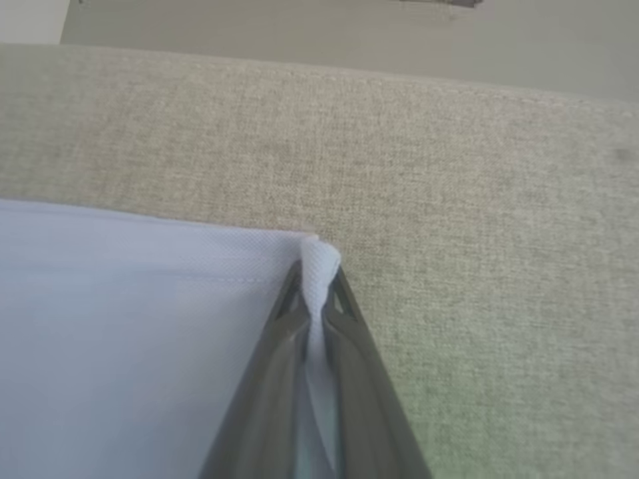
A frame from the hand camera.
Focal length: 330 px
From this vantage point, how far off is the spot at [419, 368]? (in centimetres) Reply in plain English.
The spot at [419, 368] lies at roughly 11.3 centimetres from the camera.
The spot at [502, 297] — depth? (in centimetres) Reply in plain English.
In this image, the depth of the spot at [502, 297] is roughly 10.8 centimetres.
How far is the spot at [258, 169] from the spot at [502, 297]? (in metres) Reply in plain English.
The distance separating the spot at [258, 169] and the spot at [502, 297] is roughly 0.091 metres.
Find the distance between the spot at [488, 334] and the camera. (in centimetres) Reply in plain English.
The spot at [488, 334] appears at a camera distance of 10.4 centimetres.
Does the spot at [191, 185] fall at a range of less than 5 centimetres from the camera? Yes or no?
No.
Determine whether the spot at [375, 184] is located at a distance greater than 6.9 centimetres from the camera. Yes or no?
Yes.
